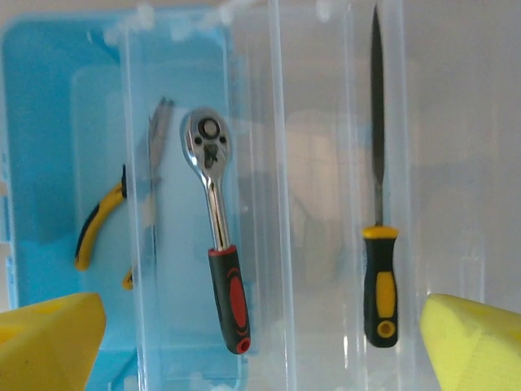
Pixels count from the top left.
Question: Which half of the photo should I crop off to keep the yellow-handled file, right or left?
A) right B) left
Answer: B

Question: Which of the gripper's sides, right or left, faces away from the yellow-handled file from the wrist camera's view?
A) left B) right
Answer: A

